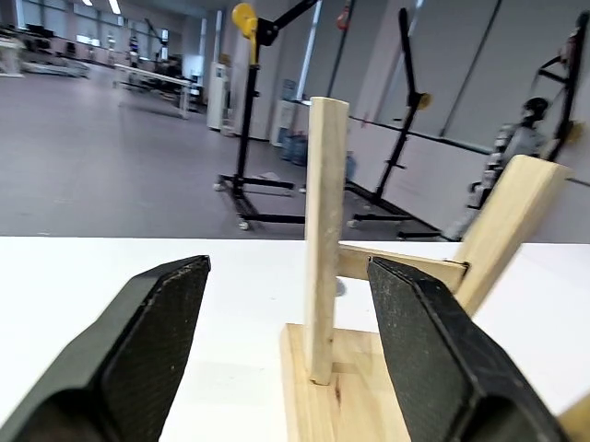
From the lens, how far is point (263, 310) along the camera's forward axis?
1.083ft

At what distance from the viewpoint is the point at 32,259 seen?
311 mm

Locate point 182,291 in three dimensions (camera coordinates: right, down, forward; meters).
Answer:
(-0.030, 0.014, 0.076)

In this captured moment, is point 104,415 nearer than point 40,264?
Yes

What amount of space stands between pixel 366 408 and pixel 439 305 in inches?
7.51

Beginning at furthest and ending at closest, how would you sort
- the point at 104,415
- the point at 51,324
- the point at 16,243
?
the point at 16,243
the point at 51,324
the point at 104,415

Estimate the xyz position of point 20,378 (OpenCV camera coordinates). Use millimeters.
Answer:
(-204, 102, 204)

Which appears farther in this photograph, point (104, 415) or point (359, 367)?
point (359, 367)

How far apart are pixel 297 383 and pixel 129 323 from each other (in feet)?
0.632

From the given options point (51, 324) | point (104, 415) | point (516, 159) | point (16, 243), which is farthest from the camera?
point (16, 243)

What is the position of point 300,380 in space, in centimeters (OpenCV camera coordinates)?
(0.4, 11.2, 22.4)

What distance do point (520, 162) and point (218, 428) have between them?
275mm

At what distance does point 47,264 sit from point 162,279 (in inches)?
13.39

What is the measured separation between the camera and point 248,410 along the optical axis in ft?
0.722

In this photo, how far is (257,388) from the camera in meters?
0.239

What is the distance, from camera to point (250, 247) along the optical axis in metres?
0.451

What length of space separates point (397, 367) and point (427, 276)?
27mm

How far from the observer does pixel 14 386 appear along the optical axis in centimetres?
19.7

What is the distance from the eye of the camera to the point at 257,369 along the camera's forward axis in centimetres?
25.7

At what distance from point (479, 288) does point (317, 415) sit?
5.57 inches

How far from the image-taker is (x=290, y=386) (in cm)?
22.3

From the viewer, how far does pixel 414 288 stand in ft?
0.234

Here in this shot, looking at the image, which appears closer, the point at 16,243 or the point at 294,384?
the point at 294,384
